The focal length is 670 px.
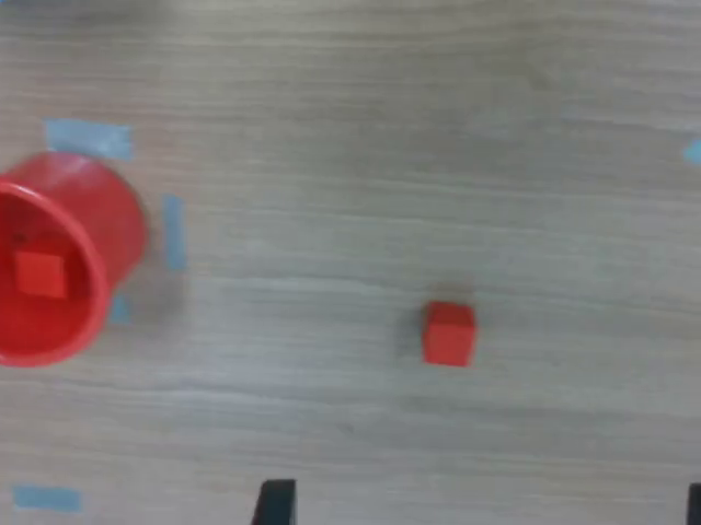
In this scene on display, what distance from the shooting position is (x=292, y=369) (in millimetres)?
401

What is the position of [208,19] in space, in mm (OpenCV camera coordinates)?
(-67, -116, 320)

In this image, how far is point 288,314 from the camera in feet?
1.265

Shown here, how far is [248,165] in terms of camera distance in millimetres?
349

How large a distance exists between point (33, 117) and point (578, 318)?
0.309 metres

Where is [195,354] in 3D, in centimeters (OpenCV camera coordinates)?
(-9.2, 5.4, 40.1)

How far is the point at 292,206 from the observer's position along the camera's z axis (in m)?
0.357

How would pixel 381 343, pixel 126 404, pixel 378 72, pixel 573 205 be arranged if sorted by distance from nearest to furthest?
pixel 378 72, pixel 573 205, pixel 381 343, pixel 126 404

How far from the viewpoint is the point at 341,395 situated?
40.7 centimetres

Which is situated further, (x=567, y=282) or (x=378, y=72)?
(x=567, y=282)

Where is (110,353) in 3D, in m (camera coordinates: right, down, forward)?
(-0.143, 0.054, 0.404)

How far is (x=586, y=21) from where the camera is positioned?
310 millimetres

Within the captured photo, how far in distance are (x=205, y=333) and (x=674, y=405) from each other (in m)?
0.278

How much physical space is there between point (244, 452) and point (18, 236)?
7.36 inches

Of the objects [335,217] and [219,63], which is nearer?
[219,63]

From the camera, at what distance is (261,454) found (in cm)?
43.0

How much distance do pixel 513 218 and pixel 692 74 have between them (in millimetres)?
105

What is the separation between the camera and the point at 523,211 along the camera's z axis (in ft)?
1.151

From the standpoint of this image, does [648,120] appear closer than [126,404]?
Yes

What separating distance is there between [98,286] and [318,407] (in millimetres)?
166

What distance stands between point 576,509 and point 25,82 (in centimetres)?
40.6

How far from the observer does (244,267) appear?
374 mm

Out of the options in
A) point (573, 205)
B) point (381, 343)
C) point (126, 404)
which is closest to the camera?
point (573, 205)
